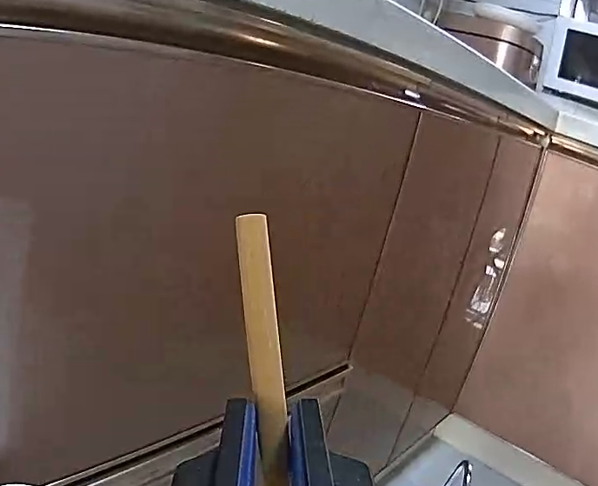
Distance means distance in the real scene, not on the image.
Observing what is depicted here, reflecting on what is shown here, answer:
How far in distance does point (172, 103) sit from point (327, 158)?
0.554 feet

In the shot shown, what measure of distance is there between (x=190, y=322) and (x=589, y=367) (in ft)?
3.04

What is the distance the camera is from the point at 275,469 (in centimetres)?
11.0

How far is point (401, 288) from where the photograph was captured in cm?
66.5

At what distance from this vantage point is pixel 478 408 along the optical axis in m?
1.15

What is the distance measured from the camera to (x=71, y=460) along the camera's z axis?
0.34 metres

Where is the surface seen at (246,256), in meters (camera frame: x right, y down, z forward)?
(-0.012, 0.003, 0.122)

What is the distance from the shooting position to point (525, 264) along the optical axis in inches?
41.52

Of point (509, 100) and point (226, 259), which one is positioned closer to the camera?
point (226, 259)

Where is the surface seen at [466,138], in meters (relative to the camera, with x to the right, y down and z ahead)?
(0.216, -0.135, 0.658)

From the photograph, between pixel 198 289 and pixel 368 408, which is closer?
pixel 198 289

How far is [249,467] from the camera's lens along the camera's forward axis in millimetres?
92

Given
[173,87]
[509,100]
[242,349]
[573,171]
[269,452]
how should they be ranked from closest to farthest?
[269,452] → [173,87] → [242,349] → [509,100] → [573,171]

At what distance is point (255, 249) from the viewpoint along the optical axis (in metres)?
0.12

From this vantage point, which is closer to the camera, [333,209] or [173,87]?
[173,87]

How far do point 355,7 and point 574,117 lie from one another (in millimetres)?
774

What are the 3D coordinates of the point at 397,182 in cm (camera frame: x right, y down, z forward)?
(10.3, -6.4, 55.2)

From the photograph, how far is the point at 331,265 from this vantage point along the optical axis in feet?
1.68

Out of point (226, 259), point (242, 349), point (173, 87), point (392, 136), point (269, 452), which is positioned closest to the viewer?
point (269, 452)

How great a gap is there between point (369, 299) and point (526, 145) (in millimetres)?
505

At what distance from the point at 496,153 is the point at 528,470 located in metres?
0.76

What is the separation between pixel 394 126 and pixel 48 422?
399 mm

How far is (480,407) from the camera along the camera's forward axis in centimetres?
114.9
